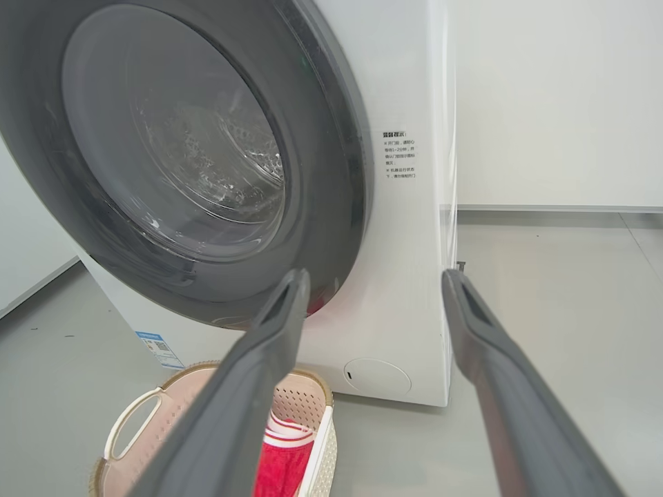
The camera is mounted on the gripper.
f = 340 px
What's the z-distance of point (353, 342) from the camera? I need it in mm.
480 millimetres.

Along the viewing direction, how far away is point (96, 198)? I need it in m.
0.481 metres.

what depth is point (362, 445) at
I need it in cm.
50.9 centimetres.

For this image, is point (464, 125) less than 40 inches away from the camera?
Yes.

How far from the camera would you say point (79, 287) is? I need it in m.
1.183 metres.

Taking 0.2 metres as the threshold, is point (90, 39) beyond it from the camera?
Yes.

